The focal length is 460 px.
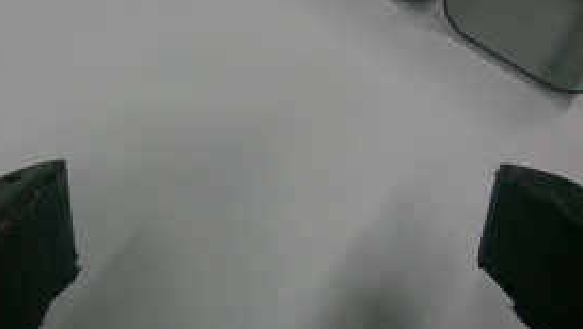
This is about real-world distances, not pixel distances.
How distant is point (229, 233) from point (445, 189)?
63 mm

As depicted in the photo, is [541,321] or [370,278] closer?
[541,321]

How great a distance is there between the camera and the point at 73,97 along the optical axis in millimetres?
124

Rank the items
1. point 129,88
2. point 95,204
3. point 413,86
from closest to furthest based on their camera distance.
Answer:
point 95,204
point 129,88
point 413,86

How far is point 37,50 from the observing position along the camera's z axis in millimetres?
130

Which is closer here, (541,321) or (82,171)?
(541,321)

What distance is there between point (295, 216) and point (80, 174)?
0.06 metres

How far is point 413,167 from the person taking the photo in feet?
0.45

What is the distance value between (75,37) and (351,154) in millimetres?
91

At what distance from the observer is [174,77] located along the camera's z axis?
0.14 meters

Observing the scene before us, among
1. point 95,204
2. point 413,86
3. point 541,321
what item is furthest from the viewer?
point 413,86

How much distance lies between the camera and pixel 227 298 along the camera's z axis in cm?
10.5

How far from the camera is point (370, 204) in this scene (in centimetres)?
12.7

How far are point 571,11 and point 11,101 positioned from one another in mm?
165

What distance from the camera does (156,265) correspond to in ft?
0.34

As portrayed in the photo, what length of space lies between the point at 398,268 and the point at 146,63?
92mm

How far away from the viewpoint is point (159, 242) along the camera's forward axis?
10.8 cm

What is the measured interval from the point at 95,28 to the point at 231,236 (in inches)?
3.18

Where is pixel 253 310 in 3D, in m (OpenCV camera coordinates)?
(-0.009, 0.033, 0.105)

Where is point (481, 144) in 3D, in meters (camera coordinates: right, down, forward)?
(0.057, -0.006, 0.148)

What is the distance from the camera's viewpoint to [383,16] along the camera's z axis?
0.561 ft

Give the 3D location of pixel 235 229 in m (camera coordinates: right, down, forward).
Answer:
(-0.014, 0.016, 0.115)

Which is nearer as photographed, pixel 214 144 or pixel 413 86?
pixel 214 144
